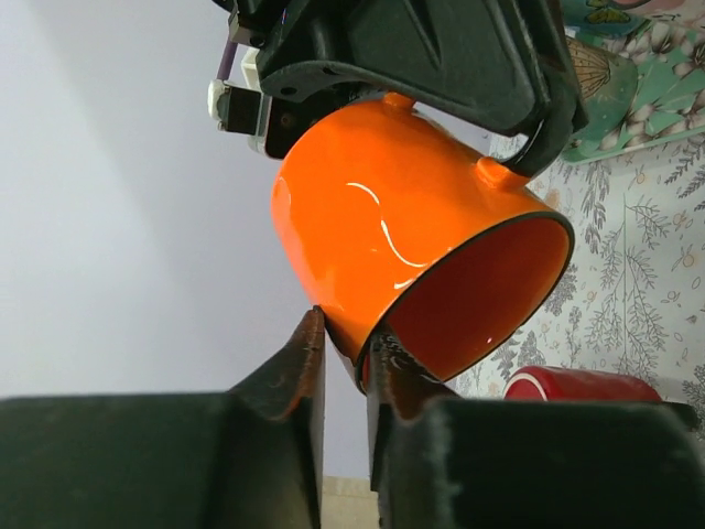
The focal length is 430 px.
In this image, the depth of the spot at pixel column 332, row 256 is roughly 13.6 cm.
The depth at the spot at pixel column 672, row 325 is 30.0 cm.
From the lens, the spot at pixel column 303, row 89 is about 17.9 cm away.
Measured in 3D, the distance from the spot at pixel column 303, row 89 to the spot at pixel column 21, row 248 is 55.6 cm.
Seen from the camera, the spot at pixel column 687, row 19 lies at a depth of 21.8 cm.
The distance separating the spot at pixel column 687, row 19 and the spot at pixel column 403, row 82 is roughly 18.8 cm.
